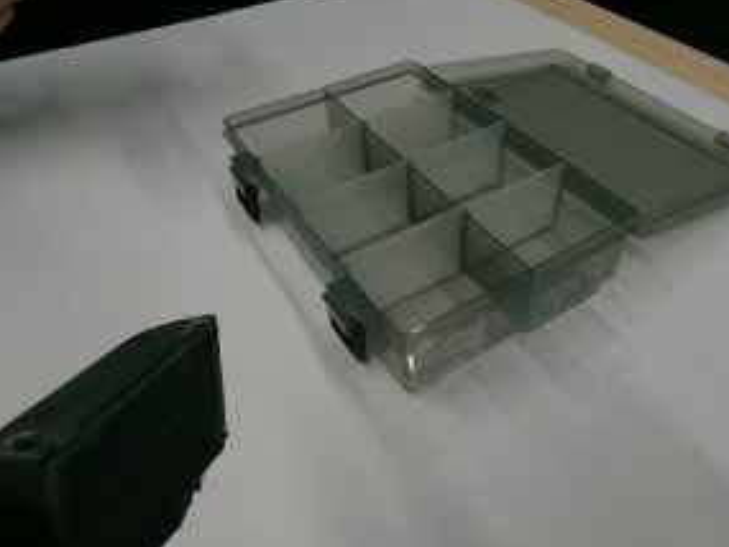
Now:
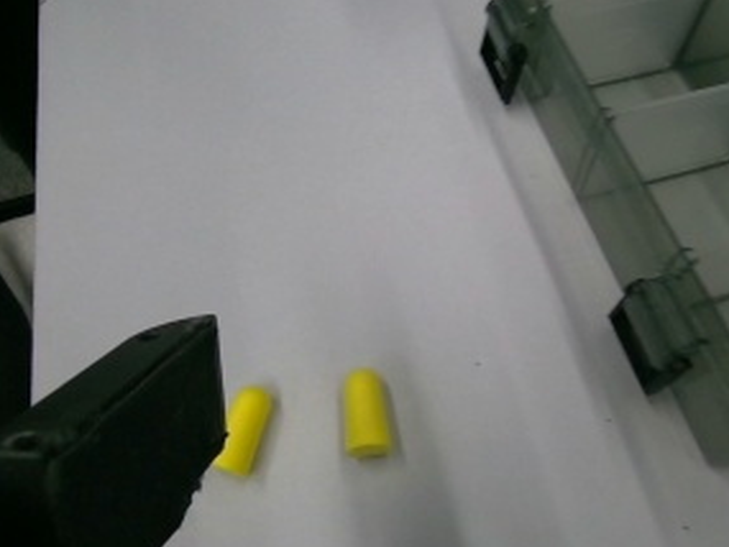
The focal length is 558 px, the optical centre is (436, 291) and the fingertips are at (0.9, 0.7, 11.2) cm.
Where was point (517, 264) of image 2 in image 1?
[274, 314]
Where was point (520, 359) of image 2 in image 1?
[279, 366]
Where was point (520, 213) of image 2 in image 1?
[274, 285]
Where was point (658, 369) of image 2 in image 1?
[349, 336]
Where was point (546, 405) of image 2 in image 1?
[297, 388]
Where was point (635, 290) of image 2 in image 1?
[325, 294]
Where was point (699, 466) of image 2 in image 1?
[402, 396]
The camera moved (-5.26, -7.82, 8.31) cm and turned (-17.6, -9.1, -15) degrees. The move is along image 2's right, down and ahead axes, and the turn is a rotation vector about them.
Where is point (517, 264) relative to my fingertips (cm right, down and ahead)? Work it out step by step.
Match in image 1: (274, 314)
Lens distortion: small
With the camera's turn undone = (274, 314) rotated by (17.6, 9.1, 15) degrees = (383, 110)
Shift in y = 110 - 264 = -154 px
Pixels from centre = 110 - 291 = -181 px
Depth = (focal length × move down - pixels from centre × move ahead) / shift = (558 × (-7.82) - (-181) × 8.31) / (-154) = (-4363.56 - (-1504.11)) / (-154) = -2859.45 / (-154) = 18.6 cm
Right of the camera = (x - centre x) × depth / focal length = (517 - 436) × 18.6 / 558 = 2.7 cm
Down from the camera = (y - centre y) × depth / focal length = (264 - 291) × 18.6 / 558 = -0.9 cm
From the fingertips = (right, down, depth) - fingertips = (2.7, -0.9, 18.6) - (0.9, 0.7, 11.2) = (1.8, -1.6, 7.4) cm
Is that point where the fingertips would close? no
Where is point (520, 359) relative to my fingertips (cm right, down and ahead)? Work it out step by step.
Match in image 1: (279, 366)
Lens distortion: small
With the camera's turn undone = (279, 366) rotated by (17.6, 9.1, 15) degrees = (378, 164)
Shift in y = 164 - 359 = -195 px
Pixels from centre = 164 - 291 = -127 px
Depth = (focal length × move down - pixels from centre × move ahead) / shift = (558 × (-7.82) - (-127) × 8.31) / (-195) = (-4363.56 - (-1055.37)) / (-195) = -3308.19 / (-195) = 17.0 cm
Right of the camera = (x - centre x) × depth / focal length = (520 - 436) × 17.0 / 558 = 2.6 cm
Down from the camera = (y - centre y) × depth / focal length = (359 - 291) × 17.0 / 558 = 2.1 cm
From the fingertips = (right, down, depth) - fingertips = (2.6, 2.1, 17.0) - (0.9, 0.7, 11.2) = (1.7, 1.4, 5.8) cm
Is that point where the fingertips would close? no
